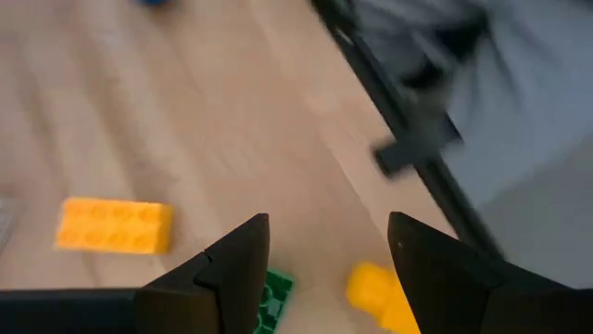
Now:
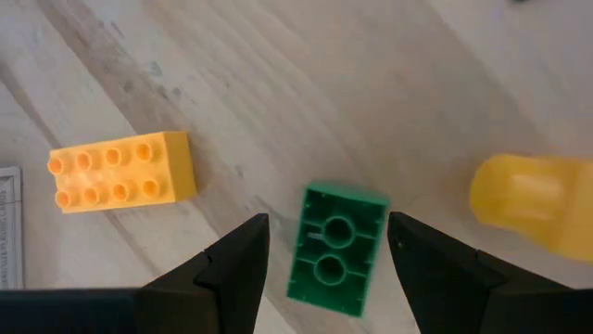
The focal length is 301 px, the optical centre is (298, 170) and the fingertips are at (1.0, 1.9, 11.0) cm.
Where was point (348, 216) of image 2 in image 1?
[270, 286]
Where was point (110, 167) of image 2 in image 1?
[113, 219]
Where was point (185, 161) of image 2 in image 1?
[167, 228]
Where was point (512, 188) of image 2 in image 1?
[365, 282]
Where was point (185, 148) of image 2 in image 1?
[169, 219]
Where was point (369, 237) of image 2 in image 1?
[279, 302]
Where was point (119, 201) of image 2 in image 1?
[111, 246]
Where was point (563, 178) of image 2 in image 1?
[389, 280]
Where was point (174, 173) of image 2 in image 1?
[158, 234]
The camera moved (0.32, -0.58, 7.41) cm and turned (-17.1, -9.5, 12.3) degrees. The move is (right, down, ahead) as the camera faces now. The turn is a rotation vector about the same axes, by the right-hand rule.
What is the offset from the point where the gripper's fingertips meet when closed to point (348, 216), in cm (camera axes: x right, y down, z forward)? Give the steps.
Same point in image 1: (270, 286)
Lens distortion: small
Without the rotation = (270, 286) rotated by (17.1, 9.5, -12.3) degrees = (335, 189)
Shift in y = 189 - 216 = -27 px
Pixels from centre = 189 - 170 = 19 px
Depth = (focal length * move down - pixels from centre * move ahead) / shift = (301 * (-0.58) - 19 * 7.41) / (-27) = (-174.58 - 140.79) / (-27) = -315.37 / (-27) = 11.7 cm
Right of the camera = (x - centre x) * depth / focal length = (348 - 298) * 11.7 / 301 = 1.9 cm
Down from the camera = (y - centre y) * depth / focal length = (216 - 170) * 11.7 / 301 = 1.8 cm
From the fingertips = (right, down, depth) - fingertips = (1.9, 1.8, 11.7) - (1.0, 1.9, 11.0) = (0.9, -0.1, 0.7) cm
If I closed now, would that point be between the fingertips? maybe
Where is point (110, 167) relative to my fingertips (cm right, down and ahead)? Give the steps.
Same point in image 1: (113, 219)
Lens distortion: small
Without the rotation = (113, 219) rotated by (17.1, 9.5, -12.3) degrees = (182, 158)
Shift in x = 182 - 110 = 72 px
Pixels from centre = 182 - 298 = -116 px
Depth = (focal length * move right - pixels from centre * move ahead) / shift = (301 * 0.32 - (-116) * 7.41) / 72 = (96.32 - (-859.56)) / 72 = 955.88 / 72 = 13.3 cm
Right of the camera = (x - centre x) * depth / focal length = (110 - 298) * 13.3 / 301 = -8.3 cm
Down from the camera = (y - centre y) * depth / focal length = (167 - 170) * 13.3 / 301 = -0.1 cm
From the fingertips = (right, down, depth) - fingertips = (-8.3, -0.1, 13.3) - (1.0, 1.9, 11.0) = (-9.3, -2.0, 2.3) cm
If I closed now, would that point be between the fingertips? no
